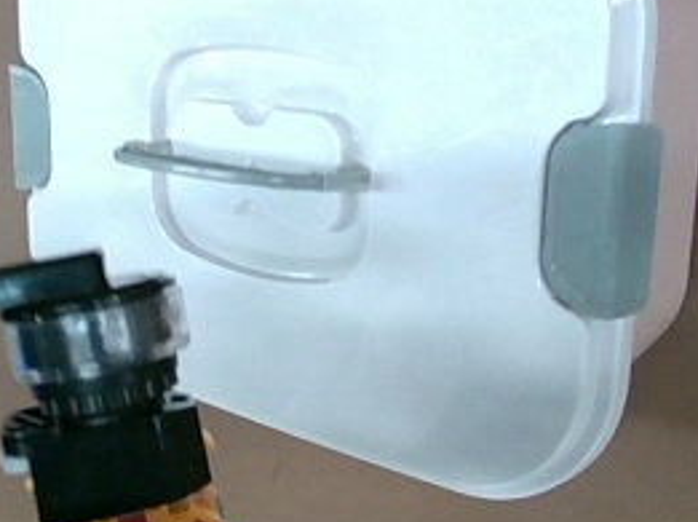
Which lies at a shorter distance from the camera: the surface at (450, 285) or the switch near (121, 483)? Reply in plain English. The switch near (121, 483) is the nearer one.
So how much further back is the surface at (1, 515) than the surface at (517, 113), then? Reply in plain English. 57.6 centimetres farther.
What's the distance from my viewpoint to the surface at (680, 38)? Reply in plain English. The surface at (680, 38) sits about 41.3 centimetres away.
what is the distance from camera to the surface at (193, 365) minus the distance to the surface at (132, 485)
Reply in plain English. The gap is 28.6 centimetres.
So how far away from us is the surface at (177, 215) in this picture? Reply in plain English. The surface at (177, 215) sits about 48.5 centimetres away.
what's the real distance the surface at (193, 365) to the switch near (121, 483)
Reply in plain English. Approximately 28.8 centimetres.
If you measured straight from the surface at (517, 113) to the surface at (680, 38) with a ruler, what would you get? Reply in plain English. I get 9.8 centimetres.
